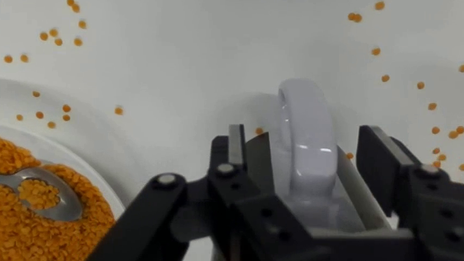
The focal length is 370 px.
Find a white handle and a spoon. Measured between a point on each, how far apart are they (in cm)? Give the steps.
White handle: pixel (306, 116), depth ≈ 14.8 cm
Spoon: pixel (65, 212), depth ≈ 23.4 cm
Difference in the image plane ≈ 14.9 cm
Depth difference = 23.4 - 14.8 = 8.6 cm
Distance = √(difference in the image plane² + depth difference²) = √(14.9² + 8.6²) = 17.2 cm
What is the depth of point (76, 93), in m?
0.222
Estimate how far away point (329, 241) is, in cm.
8.9
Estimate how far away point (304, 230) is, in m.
0.086
